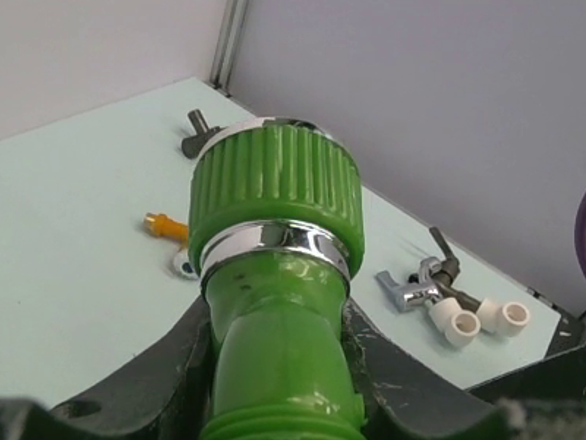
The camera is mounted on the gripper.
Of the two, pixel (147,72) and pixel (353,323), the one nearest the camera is pixel (353,323).
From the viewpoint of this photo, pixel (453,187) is 35.3 in away.
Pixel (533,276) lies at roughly 34.7 in from the camera.
